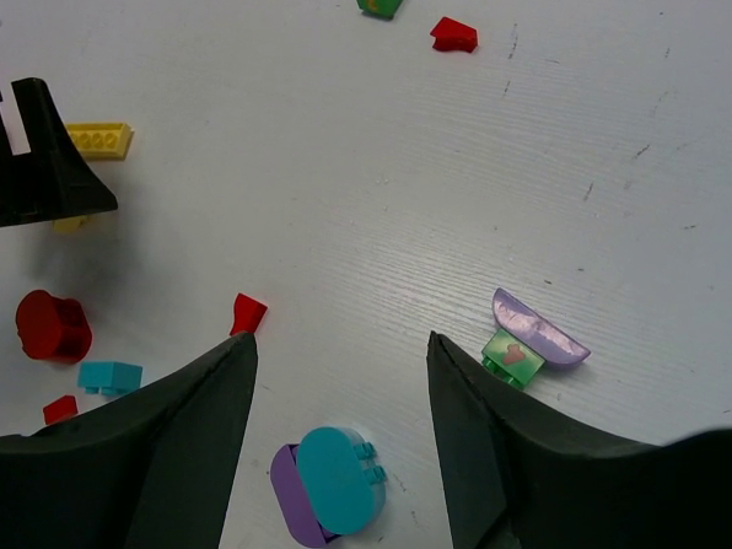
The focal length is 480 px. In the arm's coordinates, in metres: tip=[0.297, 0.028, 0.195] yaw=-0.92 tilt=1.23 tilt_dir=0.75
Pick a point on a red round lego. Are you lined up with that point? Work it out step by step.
Red round lego: at (54, 329)
Going straight down, the gripper lands at: (427, 402)
Gap right in the image ≈ -0.293 m
Gap up in the image ≈ 0.059 m
Image right, in the arm's axes = (cos(yaw), sin(yaw)) = (cos(-0.92), sin(-0.92)) = (0.606, -0.796)
Image up, in the arm's axes = (-sin(yaw), cos(yaw)) = (0.796, 0.606)
Move = gap right × image right + gap up × image up = -0.293 × (0.606, -0.796) + 0.059 × (0.796, 0.606) = (-0.131, 0.269) m
Goal = tip + move = (0.297, 0.028) + (-0.131, 0.269) = (0.166, 0.297) m
Length of the move = √((-0.131)² + 0.269²) = 0.299 m
Lined up (within 0.02 m)? 0.299 ≥ 0.02, so no
